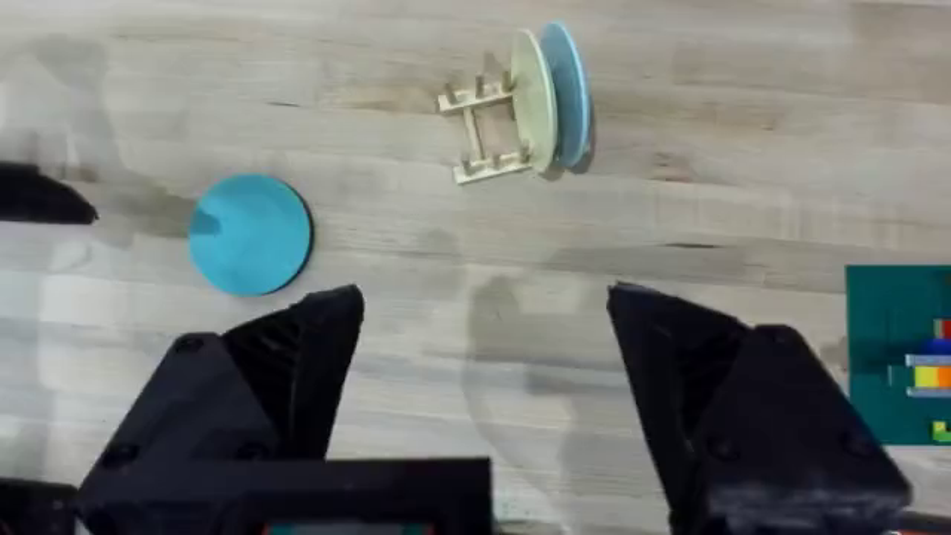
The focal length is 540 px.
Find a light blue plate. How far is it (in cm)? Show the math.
Location: (248, 229)
Edges: (189, 234), (311, 234)
Span in pixels = 311 - 189 = 122 px
Real span ≈ 11.7 cm
Depth = focal length · real span / span in pixels = 540 · 11.7 / 122 = 51.8 cm
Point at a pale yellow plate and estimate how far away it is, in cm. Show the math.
Location: (532, 94)
Edges: (525, 29), (543, 171)
Span in pixels = √((543 - 525)² + (171 - 29)²) = 143 px
Real span ≈ 10.9 cm
Depth = focal length · real span / span in pixels = 540 · 10.9 / 143 = 41.2 cm
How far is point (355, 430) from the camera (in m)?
0.51
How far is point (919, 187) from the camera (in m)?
0.49
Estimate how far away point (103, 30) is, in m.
0.53
